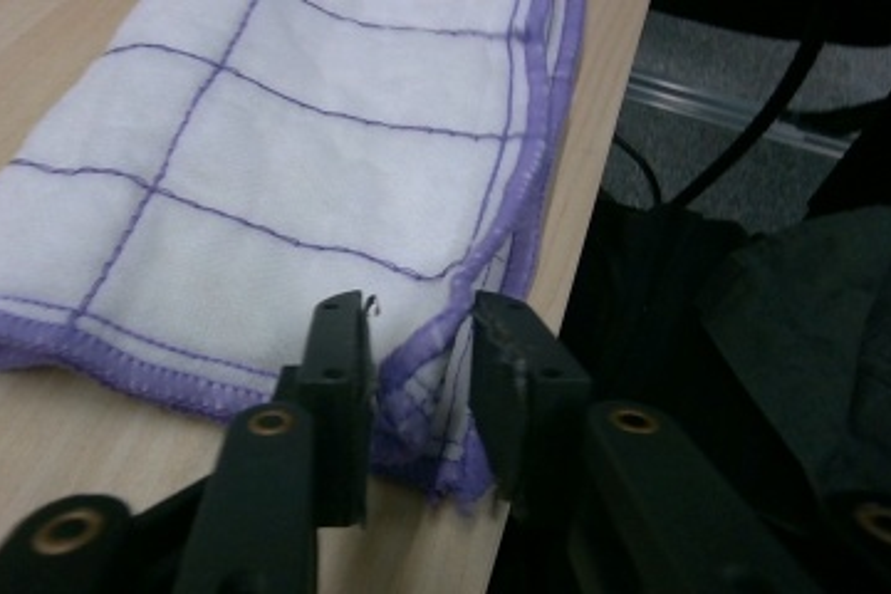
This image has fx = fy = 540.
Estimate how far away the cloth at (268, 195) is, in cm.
13.7
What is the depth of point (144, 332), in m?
0.118
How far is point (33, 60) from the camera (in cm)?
17.1
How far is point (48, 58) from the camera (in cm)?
17.2
